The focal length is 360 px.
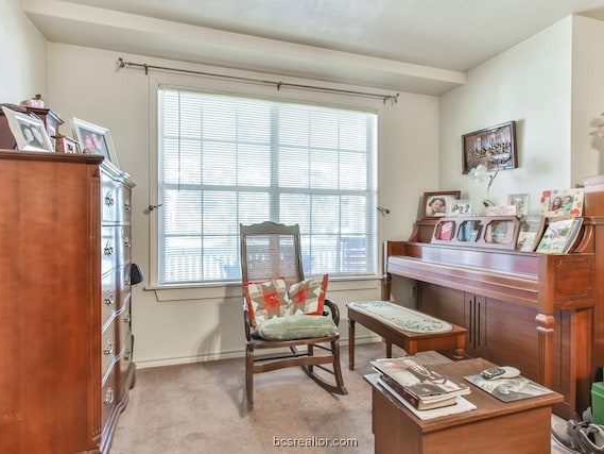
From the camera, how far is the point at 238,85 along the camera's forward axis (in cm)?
310

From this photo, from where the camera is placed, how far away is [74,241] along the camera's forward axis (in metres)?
1.61

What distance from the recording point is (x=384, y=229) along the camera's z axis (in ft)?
11.6

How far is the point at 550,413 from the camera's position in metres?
1.32

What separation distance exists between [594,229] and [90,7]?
3428mm

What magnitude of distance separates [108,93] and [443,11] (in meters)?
2.52

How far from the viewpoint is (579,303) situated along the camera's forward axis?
1.95 metres

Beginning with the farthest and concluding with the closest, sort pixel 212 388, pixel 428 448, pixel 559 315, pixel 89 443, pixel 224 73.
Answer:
pixel 224 73
pixel 212 388
pixel 559 315
pixel 89 443
pixel 428 448

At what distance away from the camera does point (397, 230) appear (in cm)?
358

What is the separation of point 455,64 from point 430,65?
22 centimetres

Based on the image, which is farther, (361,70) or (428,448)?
(361,70)

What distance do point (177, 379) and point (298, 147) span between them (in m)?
2.13

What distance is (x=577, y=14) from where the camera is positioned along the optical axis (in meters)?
2.35

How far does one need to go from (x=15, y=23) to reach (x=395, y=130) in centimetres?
298

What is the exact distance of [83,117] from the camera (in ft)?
9.16

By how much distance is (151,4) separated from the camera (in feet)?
7.80

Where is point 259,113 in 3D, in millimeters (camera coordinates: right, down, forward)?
(-371, -998, 3159)

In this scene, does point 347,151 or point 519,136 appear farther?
point 347,151

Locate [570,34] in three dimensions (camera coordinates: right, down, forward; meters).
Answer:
(1.82, -1.30, 2.36)

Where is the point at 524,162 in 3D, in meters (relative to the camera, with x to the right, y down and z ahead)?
(1.73, -0.50, 2.71)

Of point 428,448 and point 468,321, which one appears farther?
point 468,321

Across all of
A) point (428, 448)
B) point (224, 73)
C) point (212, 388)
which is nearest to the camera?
point (428, 448)

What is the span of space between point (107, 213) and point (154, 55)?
5.55ft
